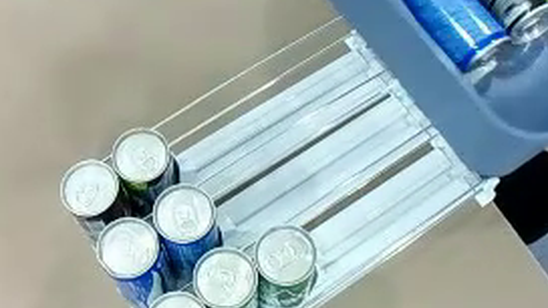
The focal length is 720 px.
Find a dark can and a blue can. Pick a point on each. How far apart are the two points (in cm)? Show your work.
Dark can: pixel (129, 252), depth ~ 57.3 cm
Blue can: pixel (444, 5), depth ~ 51.5 cm
Offset across the image ~ 30.7 cm
Depth offset = 57.3 - 51.5 = 5.8 cm
Total distance = sqrt(offset across the image**2 + depth offset**2) = sqrt(30.7**2 + 5.8**2) = 31.2 cm
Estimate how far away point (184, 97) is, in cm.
78.5
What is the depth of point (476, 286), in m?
0.72
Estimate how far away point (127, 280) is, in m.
0.57
